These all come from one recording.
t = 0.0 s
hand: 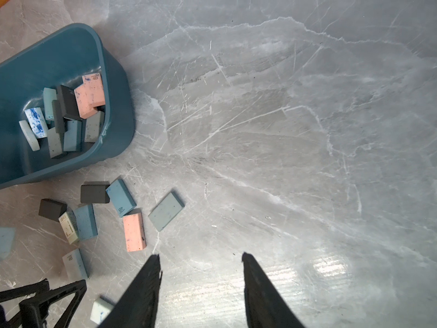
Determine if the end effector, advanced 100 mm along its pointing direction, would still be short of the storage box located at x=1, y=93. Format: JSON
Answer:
{"value": true}
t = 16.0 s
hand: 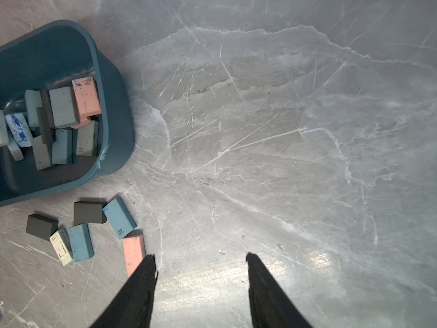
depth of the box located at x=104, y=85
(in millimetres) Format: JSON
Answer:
{"value_mm": 180}
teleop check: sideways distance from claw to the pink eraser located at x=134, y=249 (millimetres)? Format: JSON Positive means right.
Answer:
{"right_mm": -85}
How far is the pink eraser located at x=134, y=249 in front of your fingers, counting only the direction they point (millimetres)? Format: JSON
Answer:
{"value_mm": 96}
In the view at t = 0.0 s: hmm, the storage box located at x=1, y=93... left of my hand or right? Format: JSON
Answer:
{"value": "left"}
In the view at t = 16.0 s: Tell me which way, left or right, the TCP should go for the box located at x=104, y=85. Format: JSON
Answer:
{"value": "left"}
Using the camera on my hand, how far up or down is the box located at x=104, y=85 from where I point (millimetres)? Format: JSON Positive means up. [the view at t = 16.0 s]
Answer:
{"up_mm": 68}
